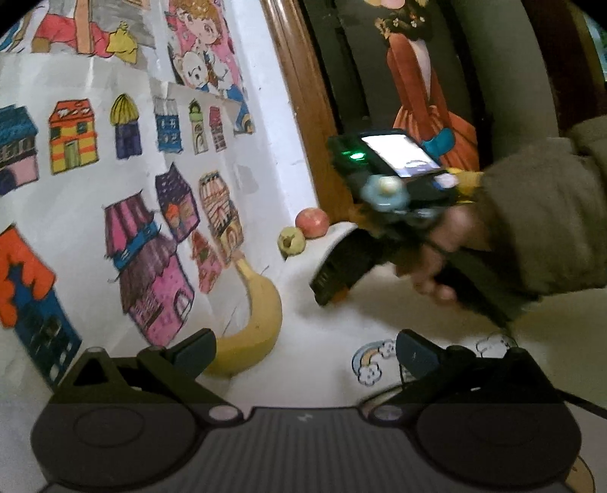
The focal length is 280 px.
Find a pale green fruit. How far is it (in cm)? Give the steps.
Position in the image: (291, 241)
Endpoints: (284, 227), (297, 255)
Size in the image = sqrt((297 - 284)^2 + (255 - 227)^2) = 31 px
Actual size ≈ 5.4 cm
Distance from the camera = focal length * actual size / size in the image = 280 * 5.4 / 31 = 48.8 cm
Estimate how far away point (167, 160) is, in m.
0.215
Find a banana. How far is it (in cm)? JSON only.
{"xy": [262, 315], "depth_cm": 28.4}
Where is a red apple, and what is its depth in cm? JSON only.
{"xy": [312, 223], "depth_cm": 54.3}
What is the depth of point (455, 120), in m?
0.898
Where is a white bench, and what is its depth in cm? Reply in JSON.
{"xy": [326, 326], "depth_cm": 29.5}
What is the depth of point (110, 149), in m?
0.147
